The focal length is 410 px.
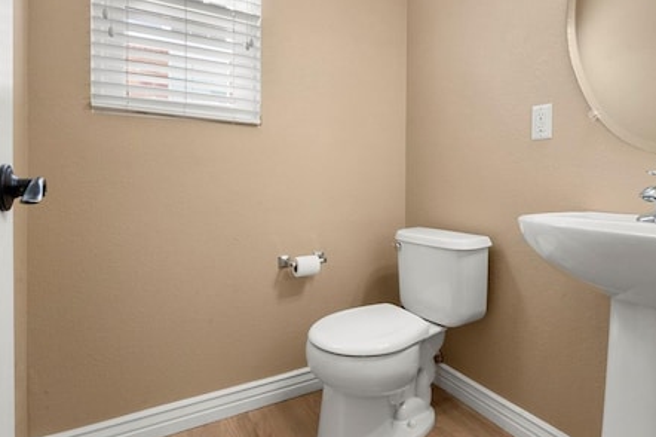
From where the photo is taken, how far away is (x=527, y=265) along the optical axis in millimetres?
1452

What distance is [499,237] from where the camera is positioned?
1551 millimetres

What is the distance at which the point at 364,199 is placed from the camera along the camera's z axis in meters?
1.93

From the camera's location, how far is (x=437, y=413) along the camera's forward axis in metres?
1.69

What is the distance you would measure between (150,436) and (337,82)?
1549 millimetres

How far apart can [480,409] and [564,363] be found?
46 centimetres

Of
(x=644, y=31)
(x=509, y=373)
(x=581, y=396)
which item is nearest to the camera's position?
(x=644, y=31)

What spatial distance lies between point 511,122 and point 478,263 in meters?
0.54

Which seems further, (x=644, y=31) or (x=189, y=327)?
(x=189, y=327)

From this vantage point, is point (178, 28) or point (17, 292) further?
point (178, 28)

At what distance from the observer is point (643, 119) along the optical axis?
3.60 ft

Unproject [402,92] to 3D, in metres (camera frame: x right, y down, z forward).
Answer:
(0.38, -0.63, 1.99)

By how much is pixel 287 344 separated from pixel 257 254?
1.34 feet

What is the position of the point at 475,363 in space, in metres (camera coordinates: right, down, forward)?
(0.61, 0.59, 1.72)

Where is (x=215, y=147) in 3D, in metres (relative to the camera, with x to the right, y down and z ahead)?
(-0.42, -0.28, 1.61)

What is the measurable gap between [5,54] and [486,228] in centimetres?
150

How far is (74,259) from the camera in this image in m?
1.44

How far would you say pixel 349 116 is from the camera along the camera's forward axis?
1861 millimetres

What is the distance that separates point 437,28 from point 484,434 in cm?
166

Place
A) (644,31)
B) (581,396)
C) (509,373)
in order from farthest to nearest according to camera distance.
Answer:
(509,373) > (581,396) > (644,31)

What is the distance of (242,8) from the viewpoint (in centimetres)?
160

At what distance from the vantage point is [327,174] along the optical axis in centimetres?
184
